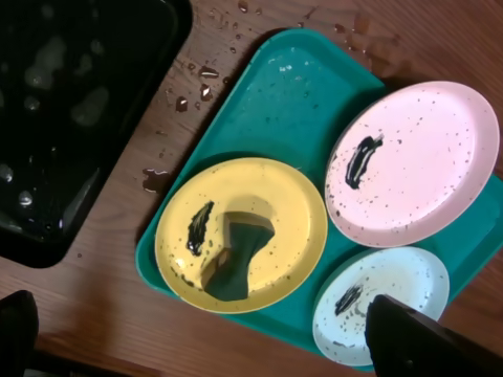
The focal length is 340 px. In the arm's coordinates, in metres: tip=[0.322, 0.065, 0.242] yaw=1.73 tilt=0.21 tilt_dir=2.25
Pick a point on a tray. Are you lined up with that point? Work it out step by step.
Tray: pixel (285, 95)
Where the gripper would land: (156, 135)
Error right in the image ~ 0.125 m
Error up in the image ~ 0.037 m
Image right, in the arm's axes = (cos(yaw), sin(yaw)) = (cos(1.73), sin(1.73)) = (-0.159, 0.987)
Image up, in the arm's axes = (-sin(yaw), cos(yaw)) = (-0.987, -0.159)
Move = error right * image right + error up * image up = 0.125 * (-0.159, 0.987) + 0.037 * (-0.987, -0.159) = (-0.056, 0.117) m
Goal = tip + move = (0.322, 0.065) + (-0.056, 0.117) = (0.266, 0.182) m
Length of the move = sqrt((-0.056)**2 + 0.117**2) = 0.130 m
Lined up (within 0.02 m)? 0.130 >= 0.02, so no
